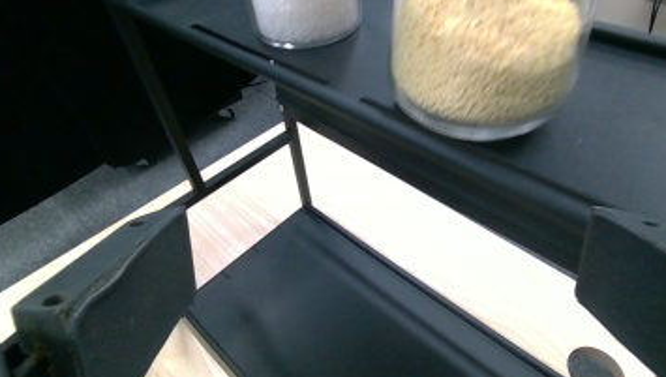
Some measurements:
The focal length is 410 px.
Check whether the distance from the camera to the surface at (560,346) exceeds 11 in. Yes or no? Yes.
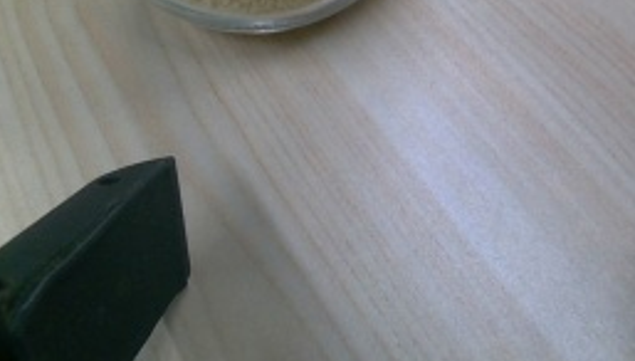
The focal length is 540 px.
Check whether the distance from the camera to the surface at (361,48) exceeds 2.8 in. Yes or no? Yes.
